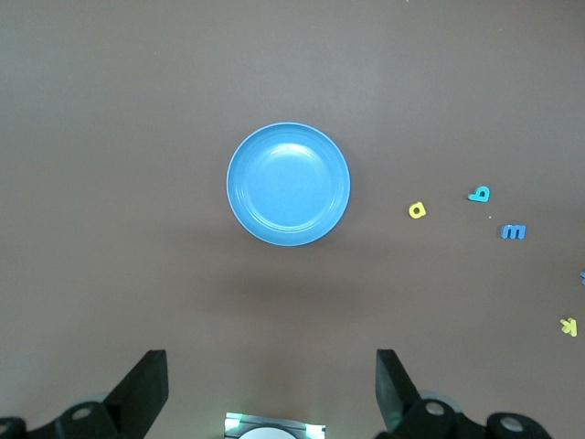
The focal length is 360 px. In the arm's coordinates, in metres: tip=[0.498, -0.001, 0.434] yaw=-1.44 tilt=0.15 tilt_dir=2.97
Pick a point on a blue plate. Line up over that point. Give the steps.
Blue plate: pixel (287, 171)
Where the gripper would land: (300, 200)
Gap right in the picture ≈ -0.021 m
Gap up in the picture ≈ 0.047 m
Picture right, in the arm's axes = (cos(yaw), sin(yaw)) = (cos(-1.44), sin(-1.44)) = (0.130, -0.991)
Picture up, in the arm's axes = (-sin(yaw), cos(yaw)) = (0.991, 0.130)
Move = gap right * picture right + gap up * picture up = -0.021 * (0.130, -0.991) + 0.047 * (0.991, 0.130) = (0.044, 0.027) m
New position = tip + move = (0.498, -0.001) + (0.044, 0.027) = (0.542, 0.026) m
Distance to move = sqrt(0.044^2 + 0.027^2) = 0.052 m
Lined up before moving (within 0.02 m)? 0.052 >= 0.02, so no
